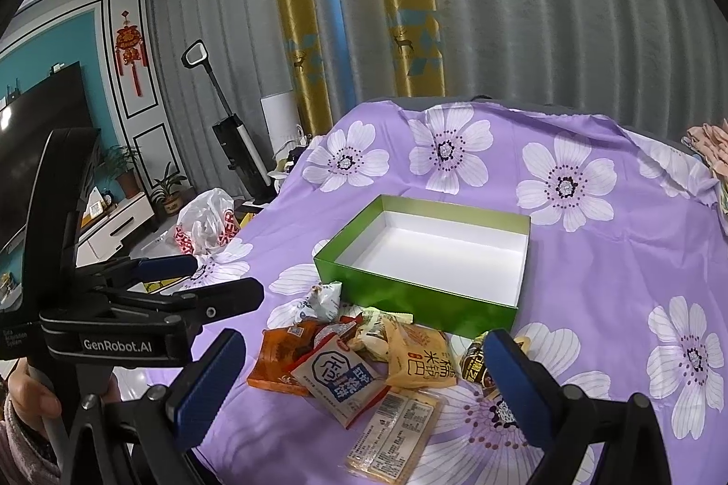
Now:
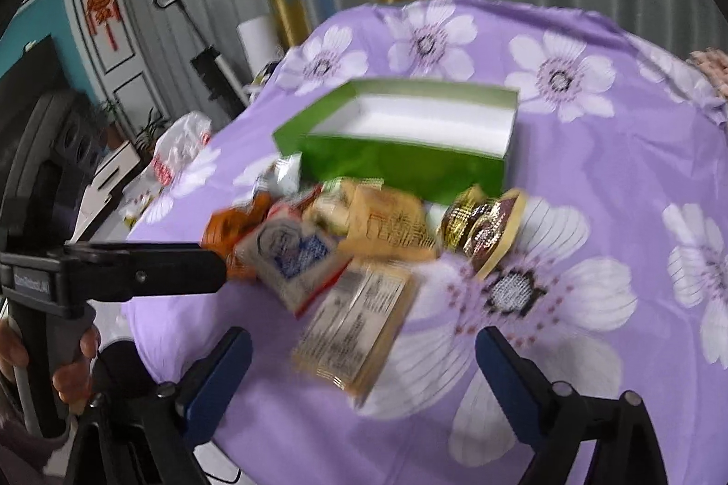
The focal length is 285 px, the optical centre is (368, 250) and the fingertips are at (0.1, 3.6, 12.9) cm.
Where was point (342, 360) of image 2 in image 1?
[388, 465]
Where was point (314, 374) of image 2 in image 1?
[365, 474]
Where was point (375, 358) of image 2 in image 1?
[411, 462]
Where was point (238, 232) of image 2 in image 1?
[292, 356]
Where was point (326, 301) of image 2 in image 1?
[373, 421]
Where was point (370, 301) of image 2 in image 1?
[408, 422]
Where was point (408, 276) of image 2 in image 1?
[436, 401]
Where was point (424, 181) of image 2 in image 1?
[447, 314]
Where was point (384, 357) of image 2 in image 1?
[417, 460]
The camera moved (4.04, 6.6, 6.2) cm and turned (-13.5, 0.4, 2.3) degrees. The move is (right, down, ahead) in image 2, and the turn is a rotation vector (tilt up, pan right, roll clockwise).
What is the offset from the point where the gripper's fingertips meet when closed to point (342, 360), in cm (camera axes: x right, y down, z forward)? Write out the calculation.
In image 1: (388, 465)
Lens distortion: too large to triangulate
Estimated depth: about 17.6 cm
Right of the camera: about -1.7 cm
Down from the camera: about 7.2 cm
Offset = (right, down, depth) - fingertips = (-1.7, 7.2, 17.6) - (0.1, 3.6, 12.9) = (-1.8, 3.6, 4.7) cm
If I closed now, would that point be between the fingertips? no
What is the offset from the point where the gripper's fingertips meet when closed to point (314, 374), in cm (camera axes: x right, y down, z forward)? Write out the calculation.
In image 1: (365, 474)
Lens distortion: too large to triangulate
Estimated depth: about 17.7 cm
Right of the camera: about -3.6 cm
Down from the camera: about 8.4 cm
Offset = (right, down, depth) - fingertips = (-3.6, 8.4, 17.7) - (0.1, 3.6, 12.9) = (-3.7, 4.8, 4.8) cm
If I closed now, would that point be between the fingertips? no
